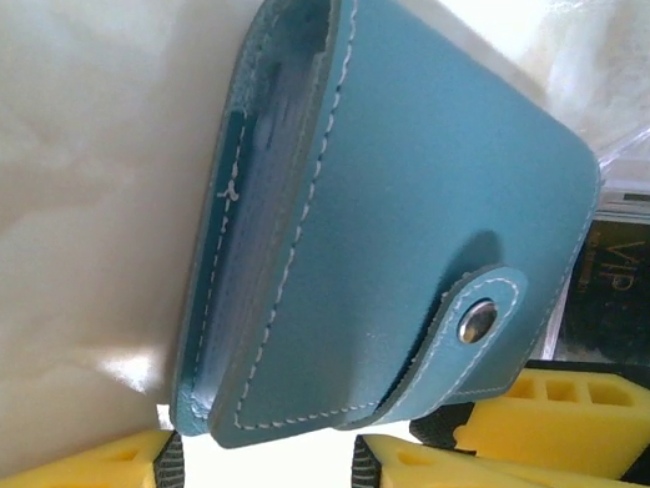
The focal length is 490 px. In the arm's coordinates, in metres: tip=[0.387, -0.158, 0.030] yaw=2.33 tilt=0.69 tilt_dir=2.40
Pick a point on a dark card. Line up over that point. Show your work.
Dark card: pixel (623, 272)
Spot straight below the gripper: (224, 416)
Offset right in the picture ~ 0.146 m
Offset up in the picture ~ 0.004 m
Picture right, in the arm's axes = (cos(yaw), sin(yaw)) = (cos(2.33), sin(2.33)) = (-0.688, 0.725)
Picture up, in the arm's axes = (-sin(yaw), cos(yaw)) = (-0.725, -0.688)
Move = offset right * picture right + offset up * picture up = 0.146 * (-0.688, 0.725) + 0.004 * (-0.725, -0.688) = (-0.103, 0.103) m
Target = tip + move = (0.387, -0.158) + (-0.103, 0.103) = (0.284, -0.055) m
Distance to move = sqrt((-0.103)**2 + 0.103**2) = 0.146 m
Lined up already (within 0.02 m)? 0.146 >= 0.02, so no
